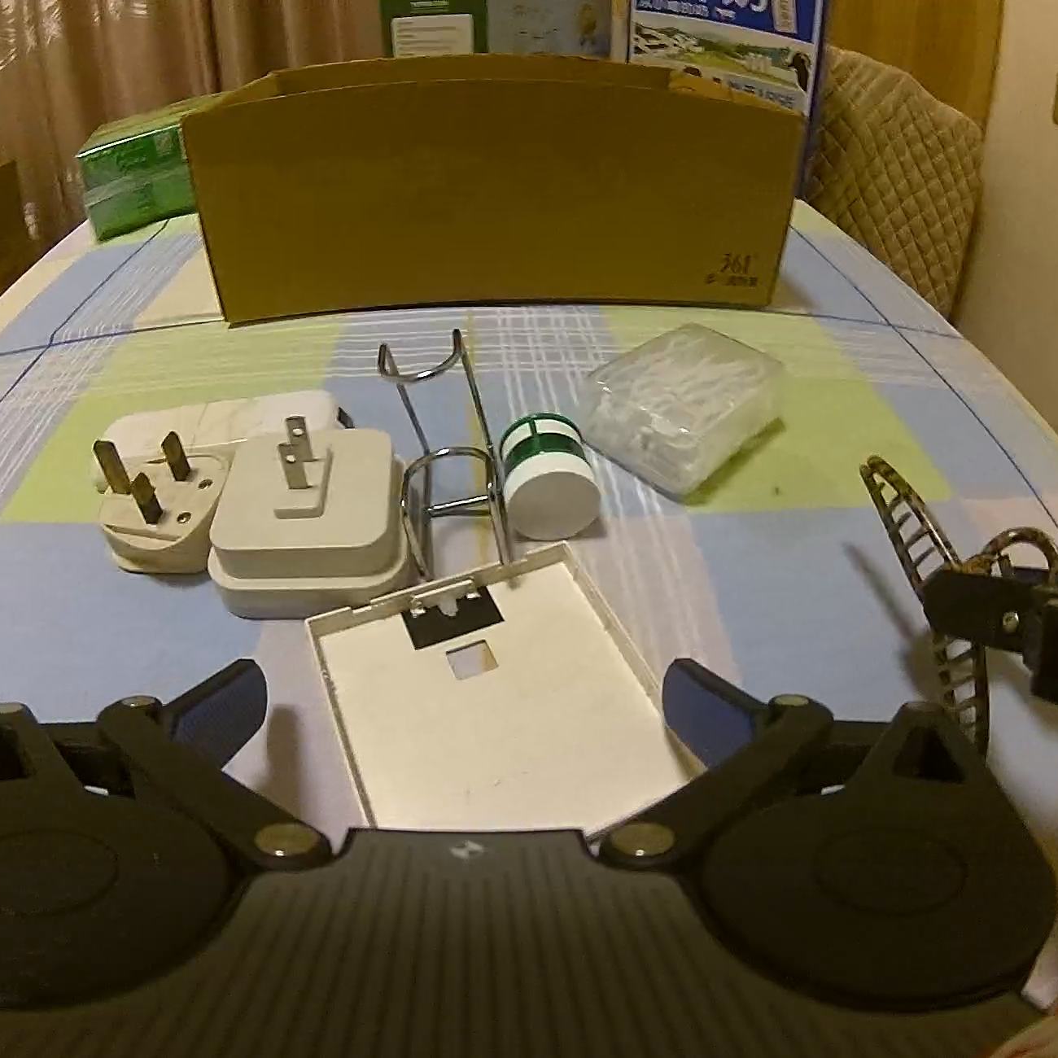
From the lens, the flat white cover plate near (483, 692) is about 16.6 centimeters away.
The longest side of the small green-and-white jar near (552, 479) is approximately 4.4 centimeters.
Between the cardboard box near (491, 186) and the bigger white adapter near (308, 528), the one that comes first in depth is the bigger white adapter.
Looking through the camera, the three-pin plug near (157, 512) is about 18.7 centimeters away.
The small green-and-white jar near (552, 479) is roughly 3.0 centimeters across.
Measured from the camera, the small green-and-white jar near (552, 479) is 19.0 centimeters away.
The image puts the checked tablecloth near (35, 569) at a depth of 19.7 centimeters.
